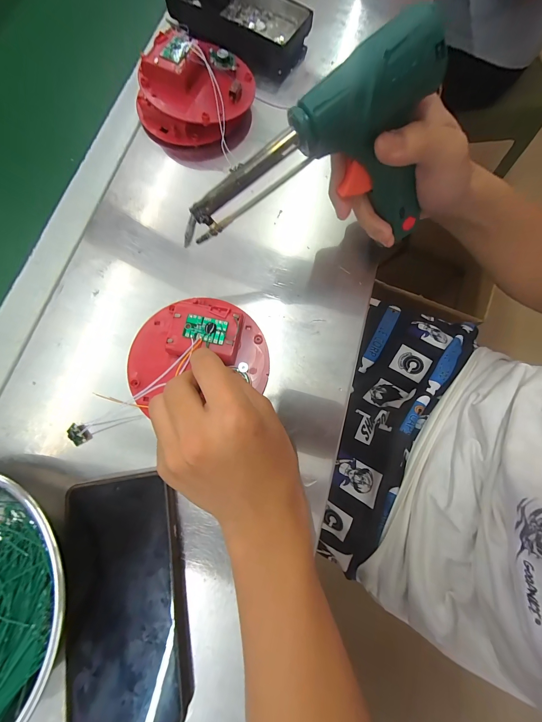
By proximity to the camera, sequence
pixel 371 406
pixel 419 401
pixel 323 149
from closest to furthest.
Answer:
pixel 323 149, pixel 419 401, pixel 371 406

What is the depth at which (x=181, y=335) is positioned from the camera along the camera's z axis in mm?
233

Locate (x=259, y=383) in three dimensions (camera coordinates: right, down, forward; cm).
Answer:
(-1.1, 2.0, 24.2)

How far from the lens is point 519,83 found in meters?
0.65

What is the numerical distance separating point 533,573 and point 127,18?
1793 millimetres

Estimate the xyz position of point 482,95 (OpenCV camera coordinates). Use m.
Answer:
(0.519, -0.650, 0.673)

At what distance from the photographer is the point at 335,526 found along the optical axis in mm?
330

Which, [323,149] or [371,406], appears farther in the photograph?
[371,406]

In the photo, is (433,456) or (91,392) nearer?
(91,392)

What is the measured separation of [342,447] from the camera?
0.36 m

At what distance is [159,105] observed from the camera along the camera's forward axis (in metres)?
0.29

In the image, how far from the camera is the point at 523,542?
20.0 cm

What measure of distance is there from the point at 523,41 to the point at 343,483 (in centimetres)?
96.1

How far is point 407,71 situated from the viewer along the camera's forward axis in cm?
15.4

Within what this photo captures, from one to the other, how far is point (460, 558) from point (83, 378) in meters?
0.40

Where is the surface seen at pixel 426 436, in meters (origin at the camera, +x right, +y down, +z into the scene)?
(0.183, 0.089, 0.324)

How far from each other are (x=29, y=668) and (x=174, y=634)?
90 millimetres

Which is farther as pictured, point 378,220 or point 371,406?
point 371,406

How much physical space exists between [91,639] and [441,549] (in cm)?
31.1

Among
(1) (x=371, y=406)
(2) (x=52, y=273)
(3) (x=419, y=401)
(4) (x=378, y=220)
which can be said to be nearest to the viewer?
(4) (x=378, y=220)

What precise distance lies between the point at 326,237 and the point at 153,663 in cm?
42.6

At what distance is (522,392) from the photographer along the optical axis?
288 millimetres

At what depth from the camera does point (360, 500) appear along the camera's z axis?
0.33 meters
